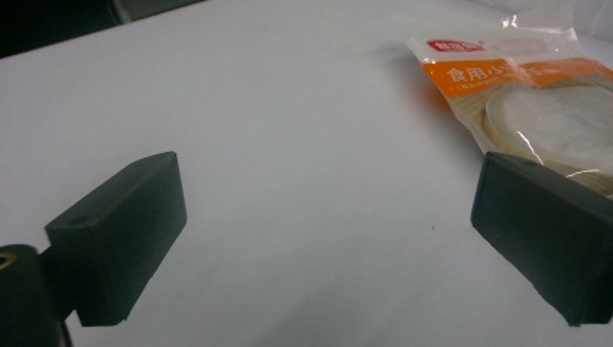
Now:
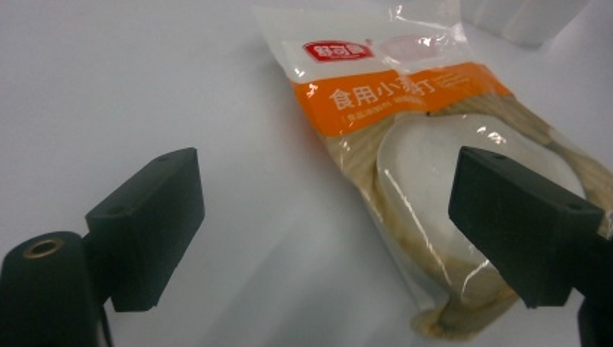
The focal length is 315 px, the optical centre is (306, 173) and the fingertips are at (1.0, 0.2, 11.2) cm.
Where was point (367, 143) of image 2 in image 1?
[478, 101]
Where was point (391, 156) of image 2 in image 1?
[498, 107]
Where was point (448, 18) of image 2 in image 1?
[561, 24]
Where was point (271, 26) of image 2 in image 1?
[401, 30]
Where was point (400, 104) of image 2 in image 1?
[507, 78]
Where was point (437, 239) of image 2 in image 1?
[544, 153]
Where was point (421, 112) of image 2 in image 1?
[527, 85]
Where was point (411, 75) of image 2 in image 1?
[520, 65]
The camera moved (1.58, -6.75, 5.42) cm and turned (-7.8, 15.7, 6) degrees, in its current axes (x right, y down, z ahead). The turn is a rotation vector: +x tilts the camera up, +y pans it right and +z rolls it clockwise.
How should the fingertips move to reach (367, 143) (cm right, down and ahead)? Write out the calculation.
In image 1: (478, 101)
Lens distortion: small
Without the rotation = (478, 101) rotated by (7.8, -15.7, -6) degrees = (373, 51)
Disparity in y = 51 − 143 = -92 px
Pixels from centre = 51 − 173 = -122 px
Depth = (focal length × move down − pixels from centre × move ahead) / disparity = (315 × (-6.75) − (-122) × 5.42) / (-92) = (-2126.25 − (-661.24)) / (-92) = -1465.01 / (-92) = 15.9 cm
Right of the camera = (x − centre x) × depth / focal length = (367 − 306) × 15.9 / 315 = 3.1 cm
Down from the camera = (y − centre y) × depth / focal length = (143 − 173) × 15.9 / 315 = -1.5 cm
Offset = (right, down, depth) − fingertips = (3.1, -1.5, 15.9) − (1.0, 0.2, 11.2) = (2.1, -1.7, 4.7) cm
Between the fingers? no
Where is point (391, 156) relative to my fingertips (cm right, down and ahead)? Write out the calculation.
In image 1: (498, 107)
Lens distortion: small
Without the rotation = (498, 107) rotated by (7.8, -15.7, -6) degrees = (390, 57)
Disparity in y = 57 − 156 = -99 px
Pixels from centre = 57 − 173 = -116 px
Depth = (focal length × move down − pixels from centre × move ahead) / disparity = (315 × (-6.75) − (-116) × 5.42) / (-99) = (-2126.25 − (-628.72)) / (-99) = -1497.53 / (-99) = 15.1 cm
Right of the camera = (x − centre x) × depth / focal length = (391 − 306) × 15.1 / 315 = 4.1 cm
Down from the camera = (y − centre y) × depth / focal length = (156 − 173) × 15.1 / 315 = -0.8 cm
Offset = (right, down, depth) − fingertips = (4.1, -0.8, 15.1) − (1.0, 0.2, 11.2) = (3.1, -1.0, 3.9) cm
Between the fingers? no
